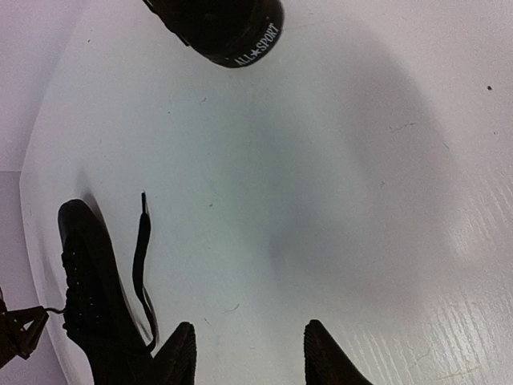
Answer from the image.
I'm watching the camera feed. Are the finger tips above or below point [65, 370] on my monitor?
above

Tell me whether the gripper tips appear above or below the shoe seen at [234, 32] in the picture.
below

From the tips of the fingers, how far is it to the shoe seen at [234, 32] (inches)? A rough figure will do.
6 in

